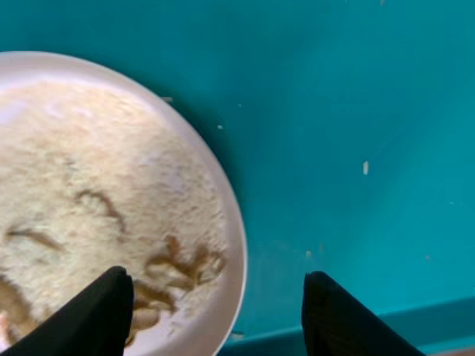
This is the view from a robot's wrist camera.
Aligning with the large teal tray at pixel (391, 51). Lateral correction? Vertical correction?
Answer: Right by 7.7cm and up by 3.8cm.
Report the distance the large teal tray at pixel (391, 51) lies ahead of the fingertips along the gripper's heading.
Answer: 9.9cm.
